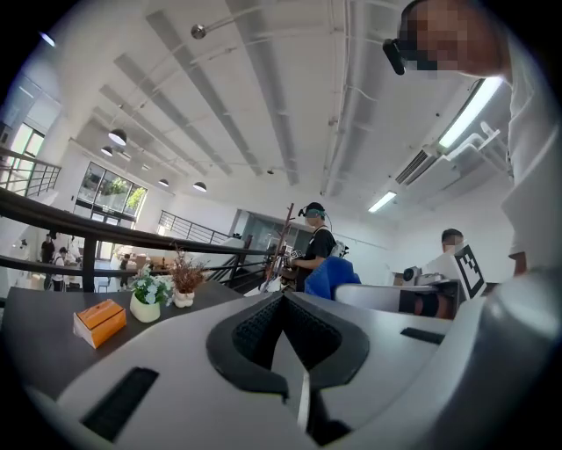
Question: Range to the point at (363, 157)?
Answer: Roughly 8.0 ft

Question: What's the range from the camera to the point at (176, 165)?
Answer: Roughly 15.4 ft

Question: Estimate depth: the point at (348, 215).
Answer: Roughly 13.9 ft

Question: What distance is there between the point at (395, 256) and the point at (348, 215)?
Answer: Roughly 6.8 ft

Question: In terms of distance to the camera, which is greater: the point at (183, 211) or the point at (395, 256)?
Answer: The point at (183, 211)

